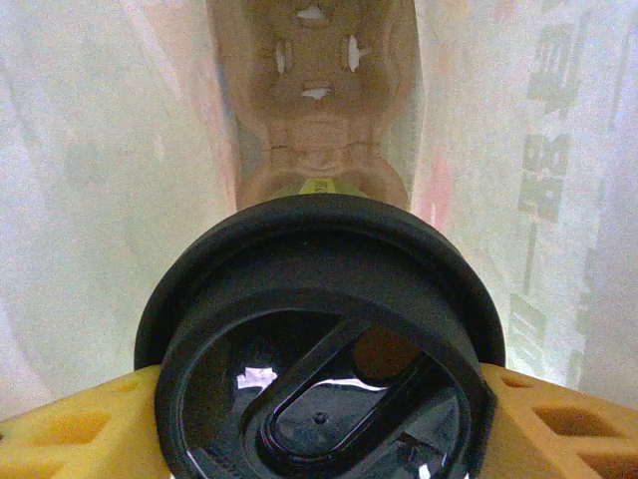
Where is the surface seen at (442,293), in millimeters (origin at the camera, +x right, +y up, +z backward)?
(28, -11, -85)

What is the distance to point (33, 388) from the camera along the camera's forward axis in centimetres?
33.7

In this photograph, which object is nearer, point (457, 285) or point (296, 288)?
point (296, 288)

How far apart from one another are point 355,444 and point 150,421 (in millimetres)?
43

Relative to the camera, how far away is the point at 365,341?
7.9 centimetres

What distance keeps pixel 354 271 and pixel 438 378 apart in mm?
27

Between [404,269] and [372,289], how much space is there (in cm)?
1.4

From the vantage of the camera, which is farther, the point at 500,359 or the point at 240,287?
the point at 500,359

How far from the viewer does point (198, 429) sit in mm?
80

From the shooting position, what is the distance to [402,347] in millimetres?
79

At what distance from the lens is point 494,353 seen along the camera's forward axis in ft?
0.306

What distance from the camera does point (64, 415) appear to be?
2.77 inches

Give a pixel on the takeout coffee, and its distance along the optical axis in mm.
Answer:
[319, 299], 66 mm

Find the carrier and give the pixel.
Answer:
[319, 120]

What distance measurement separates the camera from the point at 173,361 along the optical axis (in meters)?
0.071

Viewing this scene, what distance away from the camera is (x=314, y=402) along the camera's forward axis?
0.083 meters

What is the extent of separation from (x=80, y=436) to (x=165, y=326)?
26 millimetres

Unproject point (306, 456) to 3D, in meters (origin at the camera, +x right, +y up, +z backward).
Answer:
(-0.002, -0.049, -0.088)
